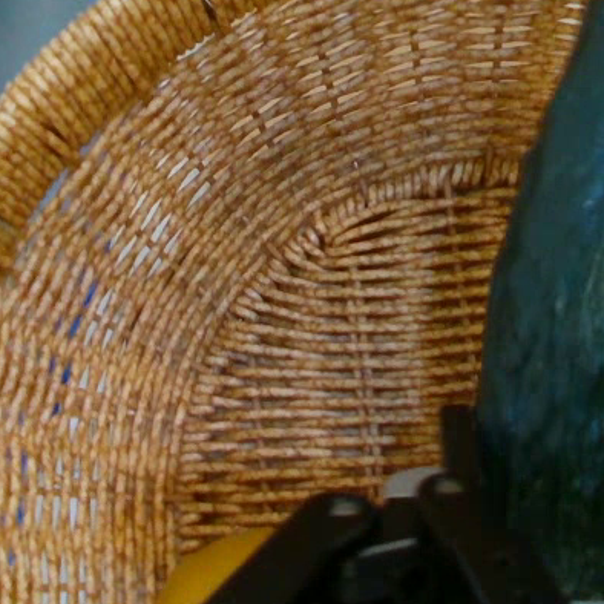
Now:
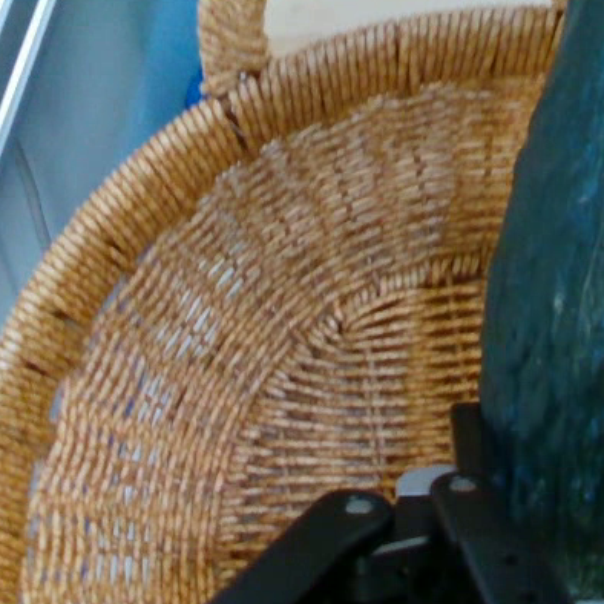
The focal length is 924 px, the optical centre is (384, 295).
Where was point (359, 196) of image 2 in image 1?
[346, 90]
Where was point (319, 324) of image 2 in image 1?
[298, 237]
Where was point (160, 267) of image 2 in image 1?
[110, 162]
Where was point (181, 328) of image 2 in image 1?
[136, 237]
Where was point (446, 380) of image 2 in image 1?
[444, 304]
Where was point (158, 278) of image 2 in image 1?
[108, 175]
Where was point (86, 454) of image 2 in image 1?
[22, 379]
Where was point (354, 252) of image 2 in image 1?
[339, 155]
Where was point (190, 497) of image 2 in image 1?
[147, 431]
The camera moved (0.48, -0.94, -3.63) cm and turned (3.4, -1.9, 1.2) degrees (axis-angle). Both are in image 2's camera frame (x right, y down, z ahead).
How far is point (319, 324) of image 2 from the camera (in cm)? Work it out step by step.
In image 1: (298, 237)
Lens distortion: small
With the camera's turn undone = (298, 237) rotated by (-3.4, 1.9, -1.2) degrees = (328, 293)
Parallax in y = 293 - 324 = -31 px
Pixels from centre = 293 - 295 = -2 px
Depth = (focal length × move down - pixels from centre × move ahead) / parallax = (924 × (-0.94) - (-2) × (-3.63)) / (-31) = (-868.56 - 7.26) / (-31) = -875.82 / (-31) = 28.3 cm
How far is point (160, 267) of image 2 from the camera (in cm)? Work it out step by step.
In image 1: (110, 162)
Lens distortion: small
With the camera's turn undone = (110, 162) rotated by (-3.4, 1.9, -1.2) degrees = (143, 224)
Parallax in y = 224 - 267 = -43 px
Pixels from centre = 224 - 295 = -71 px
Depth = (focal length × move down - pixels from centre × move ahead) / parallax = (924 × (-0.94) - (-71) × (-3.63)) / (-43) = (-868.56 - 257.73) / (-43) = -1126.29 / (-43) = 26.2 cm
